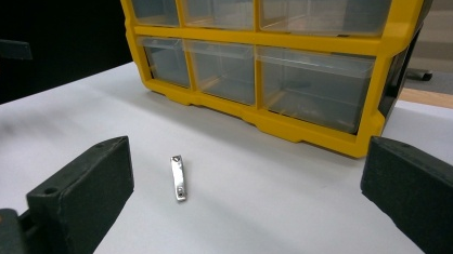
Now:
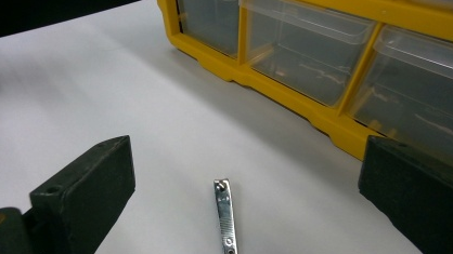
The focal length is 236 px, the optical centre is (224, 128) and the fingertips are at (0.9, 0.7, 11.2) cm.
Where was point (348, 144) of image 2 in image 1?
[269, 128]
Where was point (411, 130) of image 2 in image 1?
[307, 111]
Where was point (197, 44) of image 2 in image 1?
[165, 84]
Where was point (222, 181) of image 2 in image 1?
[177, 157]
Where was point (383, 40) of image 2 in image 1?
[259, 53]
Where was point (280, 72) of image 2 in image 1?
[220, 91]
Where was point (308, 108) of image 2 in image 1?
[238, 109]
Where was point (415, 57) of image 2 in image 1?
[279, 60]
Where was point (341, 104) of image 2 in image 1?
[256, 100]
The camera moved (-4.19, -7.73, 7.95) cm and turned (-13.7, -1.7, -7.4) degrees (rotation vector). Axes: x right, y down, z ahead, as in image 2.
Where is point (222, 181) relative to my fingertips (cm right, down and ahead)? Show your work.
Match in image 1: (177, 157)
Lens distortion: small
With the camera's turn undone = (177, 157) rotated by (13.7, 1.7, 7.4) degrees = (184, 95)
Shift in y = 95 - 181 = -86 px
Pixels from centre = 95 - 128 = -33 px
Depth = (focal length · move down - pixels from centre · move ahead) / shift = (236 · (-7.73) - (-33) · 7.95) / (-86) = (-1824.28 - (-262.35)) / (-86) = -1561.93 / (-86) = 18.2 cm
Right of the camera = (x - centre x) · depth / focal length = (222 - 224) · 18.2 / 236 = -0.2 cm
Down from the camera = (y - centre y) · depth / focal length = (181 - 128) · 18.2 / 236 = 4.1 cm
From the fingertips = (right, down, depth) - fingertips = (-0.2, 4.1, 18.2) - (0.9, 0.7, 11.2) = (-1.1, 3.4, 7.0) cm
Would closing now pinch that exact spot? no
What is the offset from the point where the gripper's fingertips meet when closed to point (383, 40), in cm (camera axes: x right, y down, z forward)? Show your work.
Match in image 1: (259, 53)
Lens distortion: small
With the camera's turn undone = (259, 53) rotated by (13.7, 1.7, 7.4) degrees = (285, -10)
Shift in x = 285 - 383 = -98 px
Pixels from centre = 285 - 224 = 61 px
Depth = (focal length · move right - pixels from centre · move ahead) / shift = (236 · (-4.19) - 61 · 7.95) / (-98) = (-988.84 - 484.95) / (-98) = -1473.79 / (-98) = 15.0 cm
Right of the camera = (x - centre x) · depth / focal length = (383 - 224) · 15.0 / 236 = 10.1 cm
Down from the camera = (y - centre y) · depth / focal length = (40 - 128) · 15.0 / 236 = -5.6 cm
From the fingertips = (right, down, depth) - fingertips = (10.1, -5.6, 15.0) - (0.9, 0.7, 11.2) = (9.2, -6.3, 3.8) cm
Would closing now pinch that exact spot? no
